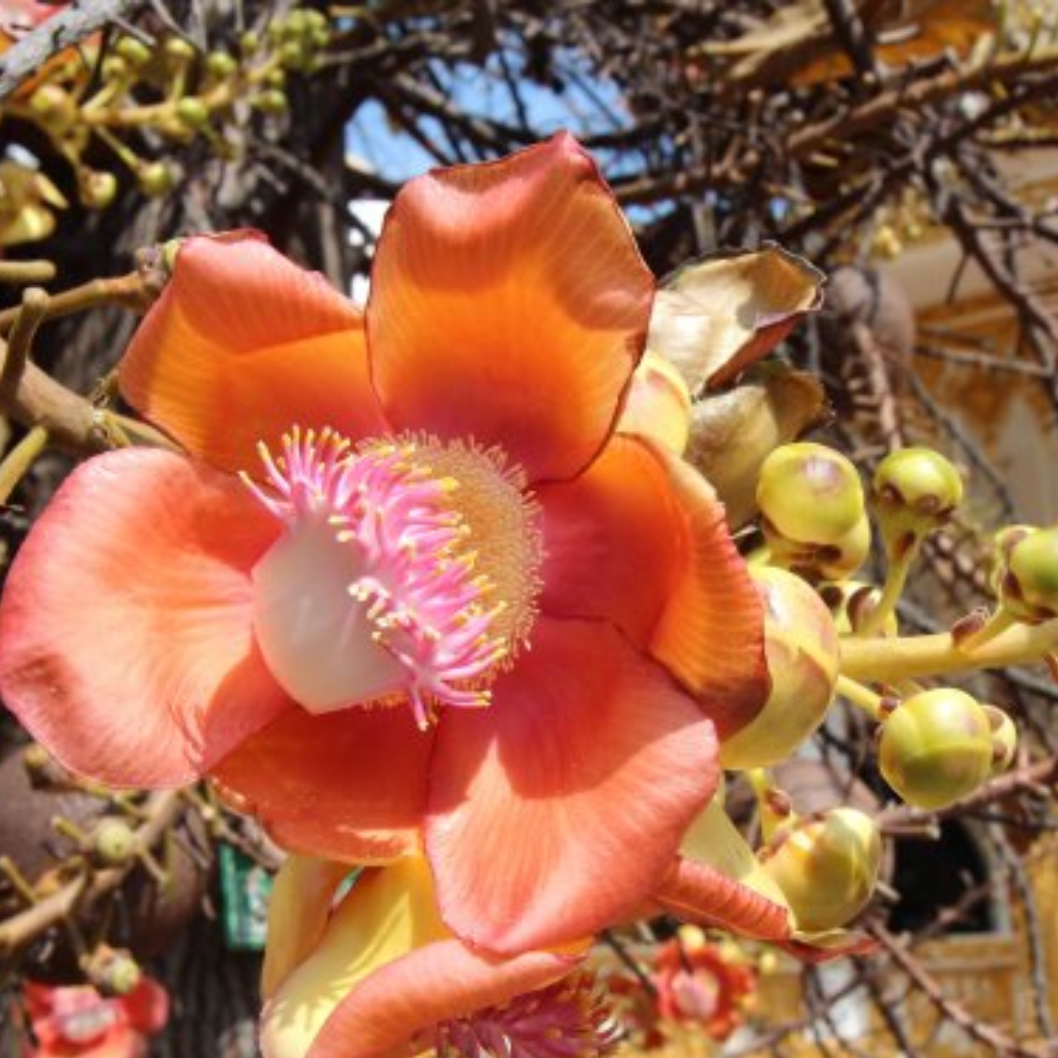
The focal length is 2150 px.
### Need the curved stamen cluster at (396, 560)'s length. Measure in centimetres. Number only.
4

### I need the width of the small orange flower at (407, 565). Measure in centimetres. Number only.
11

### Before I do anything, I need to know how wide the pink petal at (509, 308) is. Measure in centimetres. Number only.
4

